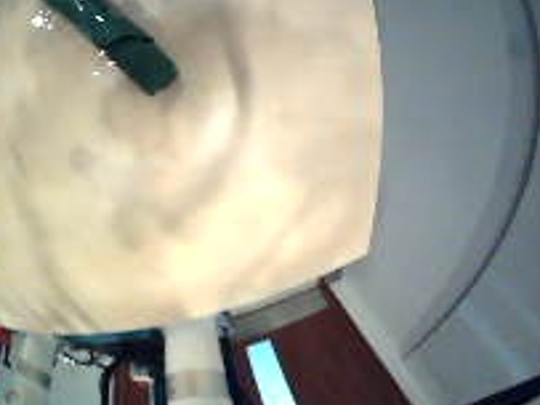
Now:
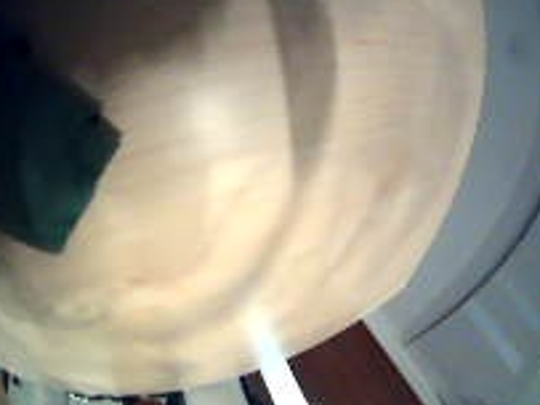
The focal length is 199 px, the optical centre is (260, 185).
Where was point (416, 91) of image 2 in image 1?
[284, 70]
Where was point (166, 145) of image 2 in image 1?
[185, 86]
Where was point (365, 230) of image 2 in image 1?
[273, 141]
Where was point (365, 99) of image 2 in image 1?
[252, 74]
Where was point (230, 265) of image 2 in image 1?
[201, 139]
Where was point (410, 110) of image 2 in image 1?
[282, 78]
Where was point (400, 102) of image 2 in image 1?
[273, 75]
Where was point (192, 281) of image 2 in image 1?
[185, 145]
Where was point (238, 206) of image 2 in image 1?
[205, 109]
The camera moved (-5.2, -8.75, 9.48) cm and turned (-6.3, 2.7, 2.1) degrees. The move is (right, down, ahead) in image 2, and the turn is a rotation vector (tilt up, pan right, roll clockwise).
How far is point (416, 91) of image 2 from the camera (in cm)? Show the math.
Same point in image 1: (284, 70)
Lens distortion: too large to triangulate
Depth by eye ≈ 6.2 cm
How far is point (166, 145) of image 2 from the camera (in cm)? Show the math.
Same point in image 1: (185, 86)
Lens distortion: too large to triangulate
Depth by eye ≈ 4.3 cm
